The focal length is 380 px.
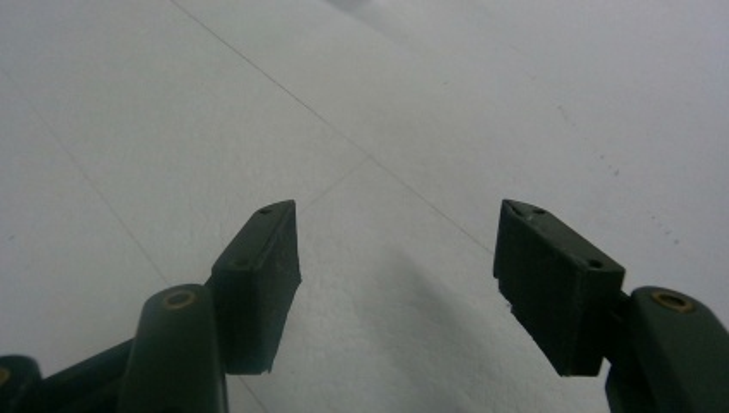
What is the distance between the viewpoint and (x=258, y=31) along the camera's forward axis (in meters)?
0.207

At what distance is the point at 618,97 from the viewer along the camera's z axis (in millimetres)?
187

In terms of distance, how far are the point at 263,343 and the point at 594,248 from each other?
0.067m

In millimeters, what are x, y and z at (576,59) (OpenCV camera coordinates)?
(115, -79, 200)

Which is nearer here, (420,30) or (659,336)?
(659,336)

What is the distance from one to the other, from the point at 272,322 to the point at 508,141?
0.137 metres

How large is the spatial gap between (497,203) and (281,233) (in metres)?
0.101

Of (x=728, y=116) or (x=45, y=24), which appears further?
(x=45, y=24)

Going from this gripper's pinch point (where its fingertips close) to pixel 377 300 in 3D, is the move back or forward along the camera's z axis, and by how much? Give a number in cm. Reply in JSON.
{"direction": "forward", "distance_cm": 2.1}

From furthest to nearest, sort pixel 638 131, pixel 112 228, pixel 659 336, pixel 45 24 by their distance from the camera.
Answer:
pixel 45 24, pixel 638 131, pixel 112 228, pixel 659 336

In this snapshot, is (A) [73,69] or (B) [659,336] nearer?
(B) [659,336]

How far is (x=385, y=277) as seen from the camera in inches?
5.42

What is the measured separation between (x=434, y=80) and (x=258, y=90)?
0.289 feet

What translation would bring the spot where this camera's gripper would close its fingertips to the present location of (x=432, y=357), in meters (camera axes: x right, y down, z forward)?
(0.014, 0.044, 0.012)

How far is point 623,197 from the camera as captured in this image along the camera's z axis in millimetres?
157

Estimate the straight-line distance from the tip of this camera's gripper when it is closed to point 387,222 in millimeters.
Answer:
37

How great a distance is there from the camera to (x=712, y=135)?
175 mm

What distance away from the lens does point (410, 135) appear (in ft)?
0.564

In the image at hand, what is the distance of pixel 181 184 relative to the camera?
15.6 centimetres

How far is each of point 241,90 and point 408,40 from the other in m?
0.094

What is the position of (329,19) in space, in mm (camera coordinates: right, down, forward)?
(-20, -106, 213)

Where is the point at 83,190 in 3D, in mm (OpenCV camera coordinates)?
(-117, -7, 154)

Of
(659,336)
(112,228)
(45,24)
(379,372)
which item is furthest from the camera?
(45,24)

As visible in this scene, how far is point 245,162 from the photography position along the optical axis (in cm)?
16.3

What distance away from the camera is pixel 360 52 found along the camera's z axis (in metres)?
0.199

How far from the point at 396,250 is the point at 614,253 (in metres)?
0.085

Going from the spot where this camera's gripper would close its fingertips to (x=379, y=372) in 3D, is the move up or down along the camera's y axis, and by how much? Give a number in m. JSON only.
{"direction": "down", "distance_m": 0.048}
